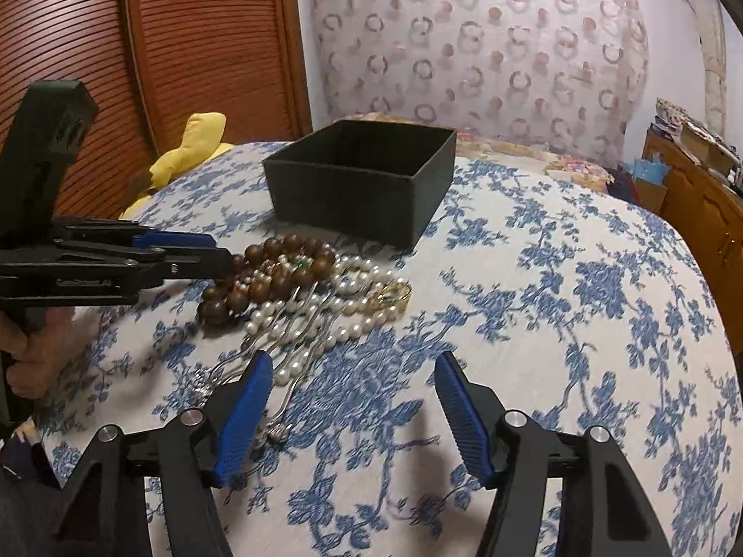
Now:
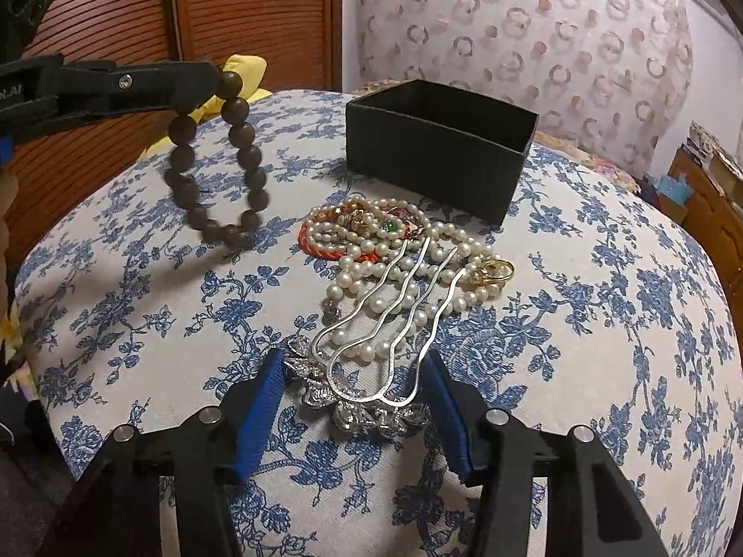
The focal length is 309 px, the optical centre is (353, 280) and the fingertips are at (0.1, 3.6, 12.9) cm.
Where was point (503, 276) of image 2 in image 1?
[401, 298]
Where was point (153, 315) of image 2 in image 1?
[119, 360]
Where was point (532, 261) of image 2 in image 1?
[444, 277]
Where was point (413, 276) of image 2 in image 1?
[319, 309]
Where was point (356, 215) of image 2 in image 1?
[273, 260]
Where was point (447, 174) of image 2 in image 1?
[354, 210]
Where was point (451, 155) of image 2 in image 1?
[353, 192]
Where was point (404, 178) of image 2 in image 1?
[322, 220]
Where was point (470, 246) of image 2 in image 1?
[369, 274]
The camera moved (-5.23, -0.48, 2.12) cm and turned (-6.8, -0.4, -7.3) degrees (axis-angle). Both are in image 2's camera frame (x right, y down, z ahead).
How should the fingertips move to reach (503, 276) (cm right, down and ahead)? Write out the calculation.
Same point in image 1: (401, 298)
Lens distortion: too large to triangulate
Depth by eye ≈ 15.3 cm
Right of the camera ≈ 8.1 cm
Down from the camera ≈ -0.2 cm
Offset = (right, down, depth) - fingertips = (8.1, -0.2, 15.3) - (0.1, 3.6, 12.9) = (8.0, -3.8, 2.4) cm
Between the fingers? no
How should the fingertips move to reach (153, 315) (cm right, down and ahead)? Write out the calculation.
Same point in image 1: (119, 360)
Lens distortion: too large to triangulate
Depth by eye ≈ 14.5 cm
Right of the camera ≈ -11.2 cm
Down from the camera ≈ 2.0 cm
Offset = (right, down, depth) - fingertips = (-11.2, 2.0, 14.5) - (0.1, 3.6, 12.9) = (-11.3, -1.6, 1.6) cm
Between the fingers? no
